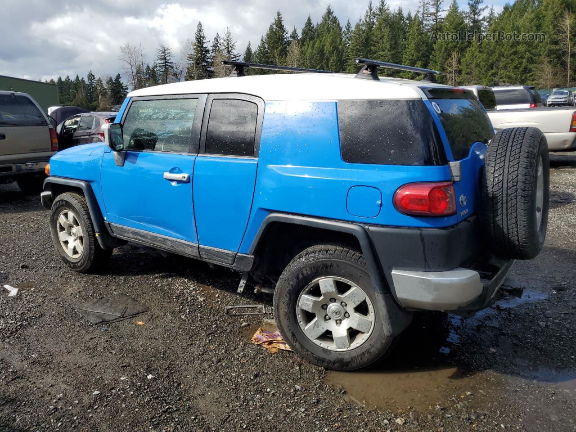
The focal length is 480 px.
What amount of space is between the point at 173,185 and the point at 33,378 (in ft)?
5.48

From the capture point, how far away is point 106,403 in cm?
288

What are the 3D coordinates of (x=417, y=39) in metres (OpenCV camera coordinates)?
(20.73, -28.21, 76.12)

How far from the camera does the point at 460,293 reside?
270 centimetres

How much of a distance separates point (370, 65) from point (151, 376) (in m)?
2.53

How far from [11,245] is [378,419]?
18.3ft

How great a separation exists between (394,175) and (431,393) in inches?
54.6

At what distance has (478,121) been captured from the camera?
3521 mm

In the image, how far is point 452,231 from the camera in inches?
108

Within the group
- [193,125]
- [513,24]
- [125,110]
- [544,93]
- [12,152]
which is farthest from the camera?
[513,24]

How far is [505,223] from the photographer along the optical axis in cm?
290

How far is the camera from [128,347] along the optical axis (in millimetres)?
3576

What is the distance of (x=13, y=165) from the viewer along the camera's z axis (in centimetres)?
866

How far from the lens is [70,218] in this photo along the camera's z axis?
5.01 meters

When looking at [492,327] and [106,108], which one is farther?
[106,108]

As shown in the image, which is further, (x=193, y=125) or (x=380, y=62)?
(x=193, y=125)

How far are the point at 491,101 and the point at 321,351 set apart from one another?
10.3 ft

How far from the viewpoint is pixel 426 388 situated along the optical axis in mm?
3031

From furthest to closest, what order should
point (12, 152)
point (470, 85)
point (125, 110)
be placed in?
point (470, 85) → point (12, 152) → point (125, 110)

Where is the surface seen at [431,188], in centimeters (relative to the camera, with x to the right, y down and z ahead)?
(81, -15, 269)

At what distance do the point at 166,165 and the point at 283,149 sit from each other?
3.89 ft

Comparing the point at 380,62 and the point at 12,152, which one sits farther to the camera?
the point at 12,152

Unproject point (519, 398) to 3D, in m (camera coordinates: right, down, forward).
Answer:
(1.41, 1.11, 2.91)
